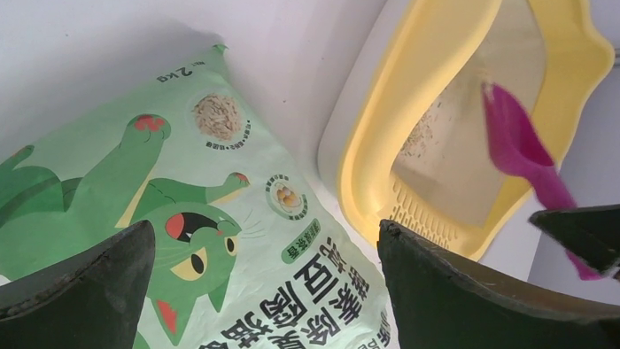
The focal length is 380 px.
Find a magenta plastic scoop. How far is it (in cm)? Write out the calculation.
Pixel: (519, 155)
Endpoints: (482, 88), (550, 209)
Span in the image = √((550 - 482)² + (209 - 88)²) = 139 px
True span ≈ 14.8 cm
Depth = focal length × true span / span in the image = 380 × 14.8 / 139 = 40.5 cm
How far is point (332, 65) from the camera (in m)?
0.423
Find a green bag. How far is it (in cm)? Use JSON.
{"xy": [263, 321], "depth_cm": 24.8}
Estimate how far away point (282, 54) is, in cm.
38.8
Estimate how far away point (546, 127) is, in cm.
47.8
